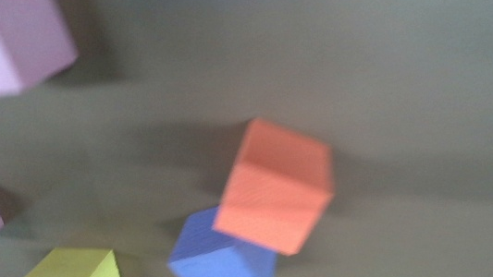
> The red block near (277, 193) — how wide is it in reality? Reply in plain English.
Roughly 6.2 centimetres.
